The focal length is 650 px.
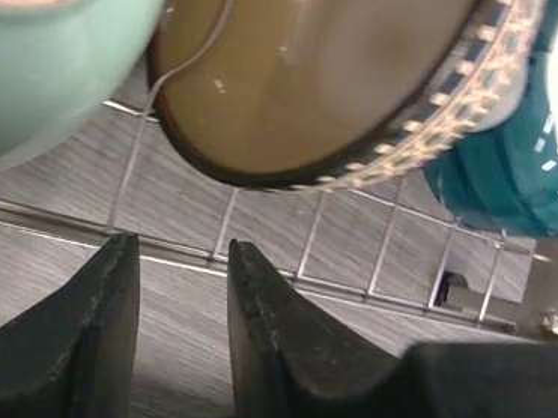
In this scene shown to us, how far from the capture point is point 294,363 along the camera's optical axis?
0.08m

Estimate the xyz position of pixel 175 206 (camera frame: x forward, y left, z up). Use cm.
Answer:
(25.2, 4.1, 0.1)

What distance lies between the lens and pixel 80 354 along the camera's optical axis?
0.08m

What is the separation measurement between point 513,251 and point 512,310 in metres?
0.08

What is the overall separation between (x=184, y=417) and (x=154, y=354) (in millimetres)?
33

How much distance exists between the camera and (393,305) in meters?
0.34

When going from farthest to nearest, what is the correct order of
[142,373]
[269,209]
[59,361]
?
[269,209], [142,373], [59,361]

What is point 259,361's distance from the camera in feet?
0.28

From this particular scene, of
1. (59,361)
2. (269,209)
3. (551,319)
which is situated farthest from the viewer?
(551,319)

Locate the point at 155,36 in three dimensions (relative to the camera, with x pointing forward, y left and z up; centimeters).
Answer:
(19.5, 3.8, 5.3)

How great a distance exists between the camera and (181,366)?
0.27 m

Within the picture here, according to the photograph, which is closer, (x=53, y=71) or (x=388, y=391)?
(x=388, y=391)

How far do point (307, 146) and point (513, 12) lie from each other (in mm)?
50

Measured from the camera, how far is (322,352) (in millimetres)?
83

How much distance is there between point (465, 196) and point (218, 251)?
9.8 centimetres

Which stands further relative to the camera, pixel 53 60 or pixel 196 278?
pixel 196 278

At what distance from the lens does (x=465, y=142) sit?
24.2cm

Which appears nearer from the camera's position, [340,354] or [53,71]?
[340,354]

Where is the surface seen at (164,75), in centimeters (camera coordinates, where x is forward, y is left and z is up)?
(19.3, 3.5, 4.0)

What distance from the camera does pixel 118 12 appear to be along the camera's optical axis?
123mm

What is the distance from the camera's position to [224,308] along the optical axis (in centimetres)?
27.5

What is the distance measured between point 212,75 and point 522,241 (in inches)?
10.84

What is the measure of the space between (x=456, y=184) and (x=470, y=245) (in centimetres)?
13.0
